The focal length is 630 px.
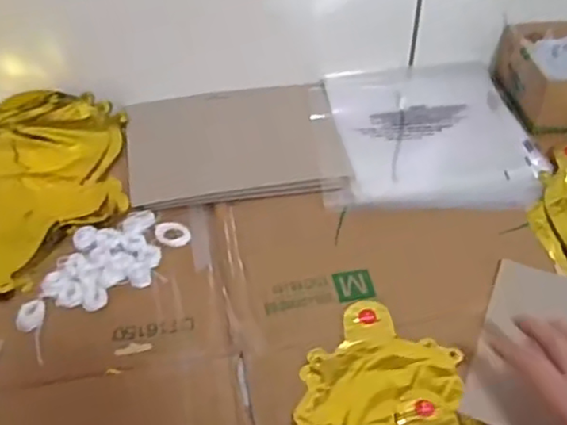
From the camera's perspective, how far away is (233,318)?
0.540m

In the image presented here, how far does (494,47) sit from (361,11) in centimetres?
17.1

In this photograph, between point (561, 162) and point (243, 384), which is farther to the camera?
point (561, 162)

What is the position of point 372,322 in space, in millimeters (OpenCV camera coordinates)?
(75, 93, 531)

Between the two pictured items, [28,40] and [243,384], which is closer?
[243,384]

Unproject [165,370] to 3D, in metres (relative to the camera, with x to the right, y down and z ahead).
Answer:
(-0.091, 0.124, 0.512)

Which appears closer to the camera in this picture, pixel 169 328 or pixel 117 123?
pixel 169 328

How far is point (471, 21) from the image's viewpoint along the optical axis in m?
0.748

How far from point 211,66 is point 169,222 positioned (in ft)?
0.847

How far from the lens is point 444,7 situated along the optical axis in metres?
0.735

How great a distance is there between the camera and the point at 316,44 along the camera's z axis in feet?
2.569

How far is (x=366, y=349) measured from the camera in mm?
511

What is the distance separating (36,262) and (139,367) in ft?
0.501

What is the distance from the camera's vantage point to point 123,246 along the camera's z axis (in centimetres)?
59.2

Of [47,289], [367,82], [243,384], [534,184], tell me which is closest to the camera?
[243,384]

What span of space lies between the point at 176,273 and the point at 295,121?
0.292m

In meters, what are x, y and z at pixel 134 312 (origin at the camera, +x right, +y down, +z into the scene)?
(-0.123, 0.083, 0.549)

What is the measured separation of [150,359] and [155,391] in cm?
2.9

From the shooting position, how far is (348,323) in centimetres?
53.3

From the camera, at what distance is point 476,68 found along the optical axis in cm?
76.9

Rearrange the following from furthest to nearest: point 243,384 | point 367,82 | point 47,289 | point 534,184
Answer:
1. point 367,82
2. point 534,184
3. point 47,289
4. point 243,384

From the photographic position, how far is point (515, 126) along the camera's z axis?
27.44 inches

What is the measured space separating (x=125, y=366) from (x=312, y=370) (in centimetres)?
14.6
